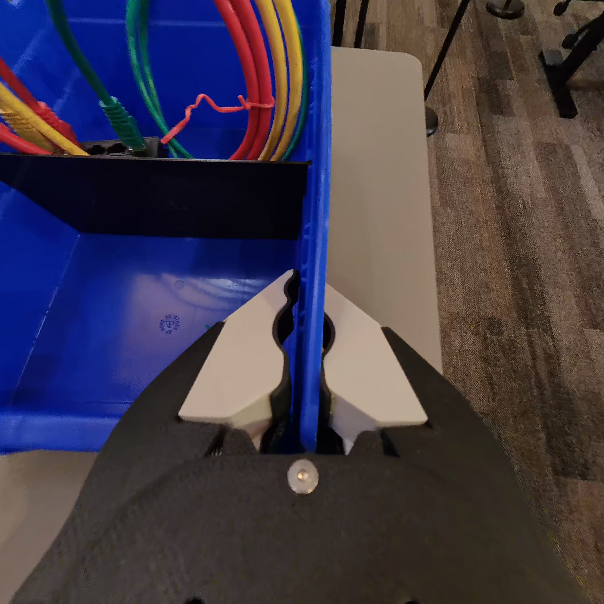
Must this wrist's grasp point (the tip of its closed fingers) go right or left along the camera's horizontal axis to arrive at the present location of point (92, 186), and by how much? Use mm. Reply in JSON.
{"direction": "left", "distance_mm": 133}

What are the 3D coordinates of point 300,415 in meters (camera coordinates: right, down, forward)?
(0.000, 0.039, 0.087)

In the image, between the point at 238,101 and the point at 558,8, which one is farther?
the point at 558,8

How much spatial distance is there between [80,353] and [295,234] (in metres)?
0.175

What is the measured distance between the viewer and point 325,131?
0.366 feet

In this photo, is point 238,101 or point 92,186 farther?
point 238,101

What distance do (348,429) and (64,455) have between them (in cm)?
19.3

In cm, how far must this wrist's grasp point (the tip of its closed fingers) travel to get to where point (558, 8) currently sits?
303.3

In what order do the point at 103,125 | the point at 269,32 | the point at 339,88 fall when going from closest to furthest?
the point at 269,32 < the point at 103,125 < the point at 339,88

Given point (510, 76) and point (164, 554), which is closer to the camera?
point (164, 554)

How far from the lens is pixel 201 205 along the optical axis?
6.76 inches

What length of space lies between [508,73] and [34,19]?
226.1 centimetres

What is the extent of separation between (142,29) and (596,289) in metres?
1.530

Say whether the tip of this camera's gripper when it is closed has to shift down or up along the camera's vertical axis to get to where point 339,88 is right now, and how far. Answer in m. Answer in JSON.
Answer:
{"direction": "up", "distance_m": 0.228}

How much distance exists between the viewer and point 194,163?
0.140 metres

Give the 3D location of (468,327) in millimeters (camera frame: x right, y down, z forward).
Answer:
(621, 97, 943)

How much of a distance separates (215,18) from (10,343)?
26.6 cm

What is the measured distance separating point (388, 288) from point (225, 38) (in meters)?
0.228

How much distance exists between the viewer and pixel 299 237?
196 millimetres

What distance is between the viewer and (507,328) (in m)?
0.945

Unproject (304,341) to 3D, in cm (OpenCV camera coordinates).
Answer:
(0.1, 1.5, 9.5)

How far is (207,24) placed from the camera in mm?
186

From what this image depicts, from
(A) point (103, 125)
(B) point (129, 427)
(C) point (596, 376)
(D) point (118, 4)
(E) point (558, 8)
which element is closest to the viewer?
(B) point (129, 427)

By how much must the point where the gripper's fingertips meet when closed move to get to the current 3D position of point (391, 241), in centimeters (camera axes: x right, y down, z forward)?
(7.6, -3.7, 6.4)

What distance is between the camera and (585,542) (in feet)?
2.371

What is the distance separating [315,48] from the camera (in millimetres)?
161

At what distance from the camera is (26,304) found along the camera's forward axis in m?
0.174
